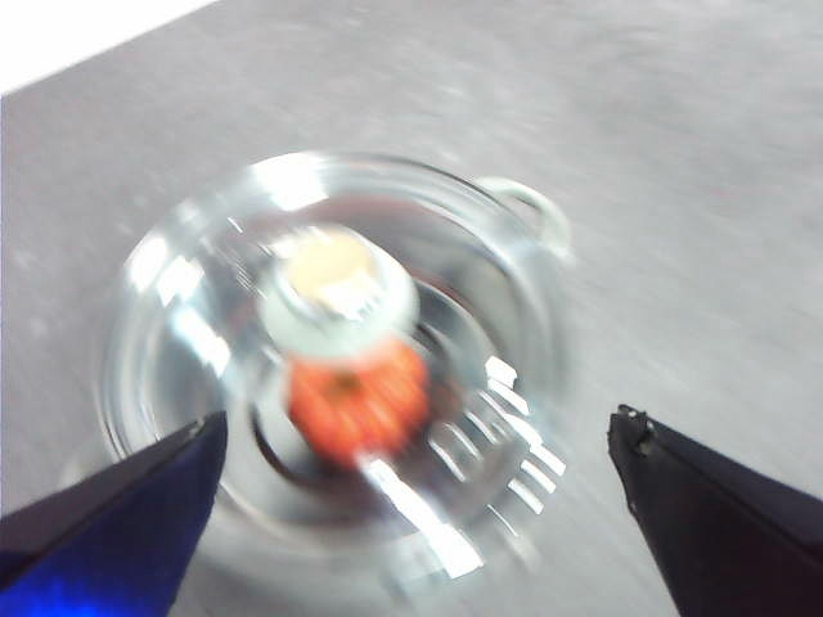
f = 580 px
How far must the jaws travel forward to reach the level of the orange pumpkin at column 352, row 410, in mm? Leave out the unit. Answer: 166
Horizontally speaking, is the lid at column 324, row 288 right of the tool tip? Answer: no
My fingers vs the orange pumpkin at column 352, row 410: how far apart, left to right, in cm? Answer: left 3.7
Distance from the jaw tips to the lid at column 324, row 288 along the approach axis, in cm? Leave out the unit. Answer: 12.7
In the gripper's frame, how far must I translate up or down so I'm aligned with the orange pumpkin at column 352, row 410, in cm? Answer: down 9.3
